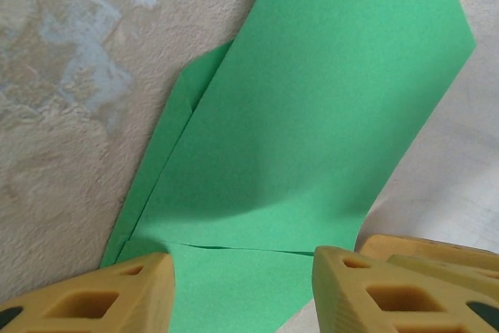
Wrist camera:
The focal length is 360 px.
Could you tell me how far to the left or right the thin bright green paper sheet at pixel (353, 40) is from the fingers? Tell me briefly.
Probably 32 millimetres to the right.

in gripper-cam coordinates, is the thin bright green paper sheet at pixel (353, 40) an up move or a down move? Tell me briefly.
Up, in the image.

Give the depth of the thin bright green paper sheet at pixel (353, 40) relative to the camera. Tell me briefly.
About 101 millimetres.

